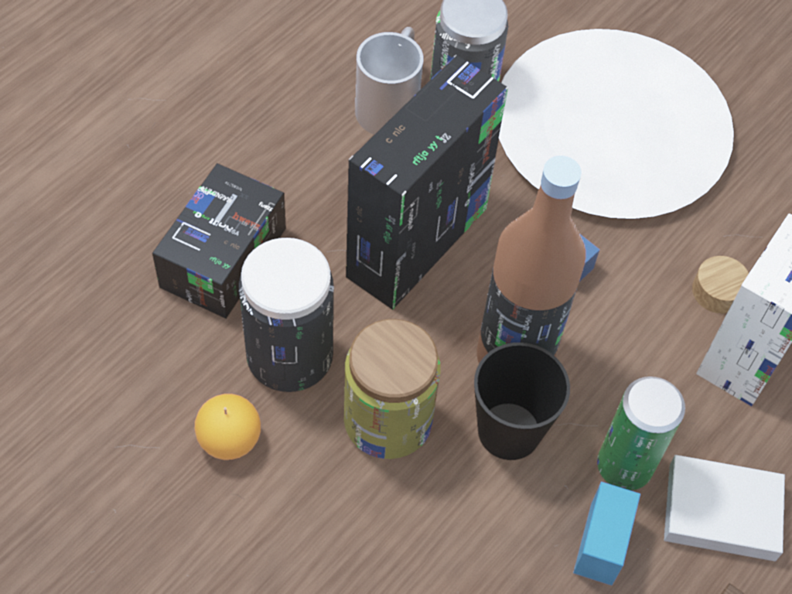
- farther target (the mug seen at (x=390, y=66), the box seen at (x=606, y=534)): The mug.
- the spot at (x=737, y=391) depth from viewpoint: 1.27 m.
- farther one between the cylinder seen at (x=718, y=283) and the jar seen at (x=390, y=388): The cylinder.
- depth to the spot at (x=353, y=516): 1.20 m.
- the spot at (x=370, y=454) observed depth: 1.22 m.
